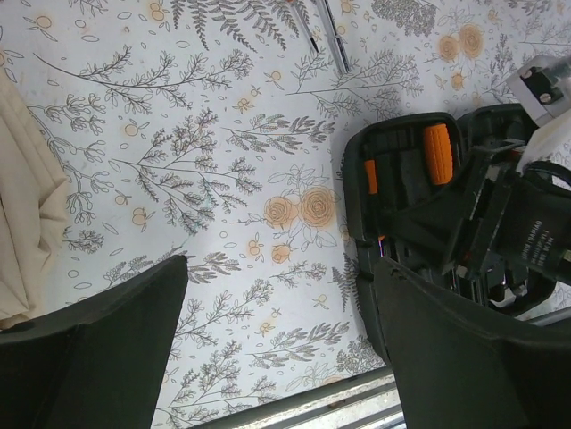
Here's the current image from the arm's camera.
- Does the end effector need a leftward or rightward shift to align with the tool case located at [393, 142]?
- Confirmed: right.
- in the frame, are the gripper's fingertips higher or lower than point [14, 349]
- In the frame, the gripper's fingertips appear higher than point [14, 349].
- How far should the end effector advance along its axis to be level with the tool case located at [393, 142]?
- That'd be 19.1 cm.
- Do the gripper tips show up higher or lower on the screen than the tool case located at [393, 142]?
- In the photo, the gripper tips appear lower than the tool case located at [393, 142].
